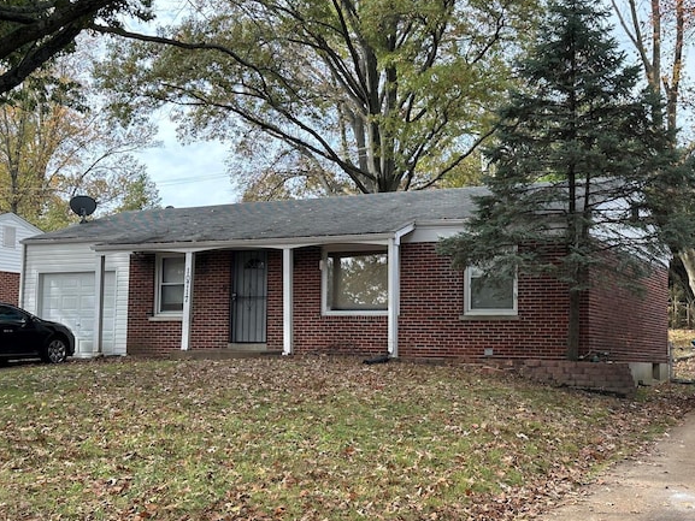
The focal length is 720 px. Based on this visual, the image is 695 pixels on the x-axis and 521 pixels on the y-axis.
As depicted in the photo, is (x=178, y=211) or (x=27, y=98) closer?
(x=27, y=98)

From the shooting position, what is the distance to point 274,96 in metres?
25.3

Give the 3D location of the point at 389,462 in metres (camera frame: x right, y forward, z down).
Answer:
(0.40, 6.71, 1.91)

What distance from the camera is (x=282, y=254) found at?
15.9 m

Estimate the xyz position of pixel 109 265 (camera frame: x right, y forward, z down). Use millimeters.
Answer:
(-5813, 17554, 119)

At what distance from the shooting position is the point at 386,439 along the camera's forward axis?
7492 mm

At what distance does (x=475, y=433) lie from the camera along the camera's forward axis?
7.93m

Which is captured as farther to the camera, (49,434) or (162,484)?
(49,434)

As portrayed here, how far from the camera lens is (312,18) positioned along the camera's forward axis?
24421 millimetres

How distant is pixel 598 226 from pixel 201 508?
9.53 metres

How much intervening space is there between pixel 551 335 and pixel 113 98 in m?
17.4

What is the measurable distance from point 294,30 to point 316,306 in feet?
42.7

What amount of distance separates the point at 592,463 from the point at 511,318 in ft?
20.1

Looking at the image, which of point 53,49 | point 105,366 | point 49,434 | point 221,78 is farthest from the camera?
point 221,78

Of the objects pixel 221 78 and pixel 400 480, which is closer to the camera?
pixel 400 480

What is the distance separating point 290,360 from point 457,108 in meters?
13.1

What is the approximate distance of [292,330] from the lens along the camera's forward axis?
1523cm

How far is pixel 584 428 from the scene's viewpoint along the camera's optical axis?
29.9ft

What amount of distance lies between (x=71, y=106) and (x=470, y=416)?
1074 cm

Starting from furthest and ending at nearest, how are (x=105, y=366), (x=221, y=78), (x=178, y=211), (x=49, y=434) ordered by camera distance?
(x=221, y=78) > (x=178, y=211) > (x=105, y=366) > (x=49, y=434)

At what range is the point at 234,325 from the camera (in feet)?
52.8

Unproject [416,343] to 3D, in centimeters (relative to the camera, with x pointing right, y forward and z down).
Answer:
(138, 1437, 167)

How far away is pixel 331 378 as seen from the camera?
10941mm
